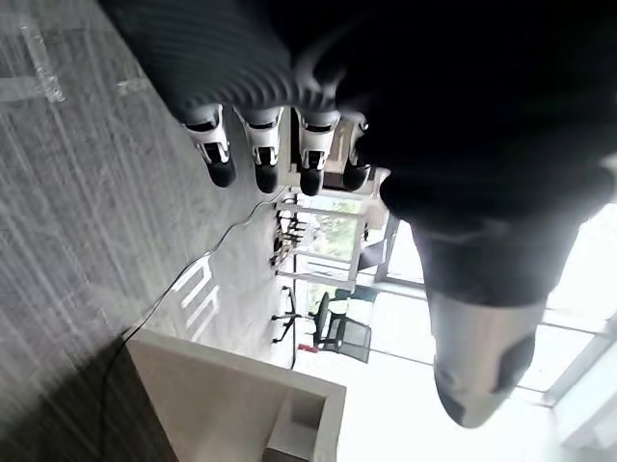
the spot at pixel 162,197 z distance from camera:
1.068 m.
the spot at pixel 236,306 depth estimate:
1.855 m.
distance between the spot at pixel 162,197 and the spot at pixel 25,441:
0.766 m.
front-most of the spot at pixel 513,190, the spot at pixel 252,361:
The spot at pixel 513,190.
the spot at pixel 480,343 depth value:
0.081 m.
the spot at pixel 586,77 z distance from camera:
0.050 m.
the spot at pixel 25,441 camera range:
0.725 m.
